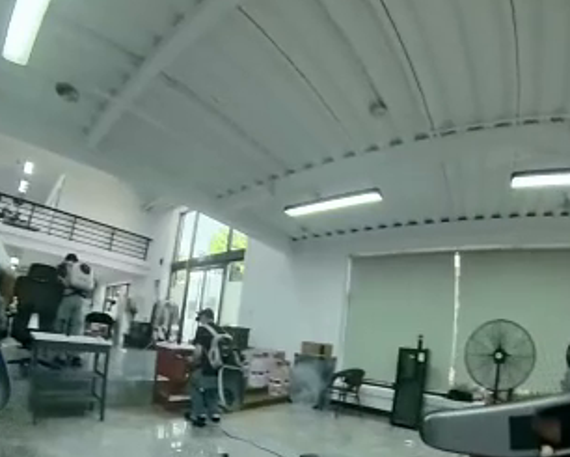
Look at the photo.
Tell me the distance from the camera to the spot at [390, 385]. Answer: 3.88 m
How far is the spot at [43, 310] away from the spot at [388, 187]? Answer: 4.33 m
which is nearer, the spot at [298, 58] or the spot at [293, 316] Answer: The spot at [298, 58]
please estimate depth for the spot at [43, 310] Answer: 2.37 m
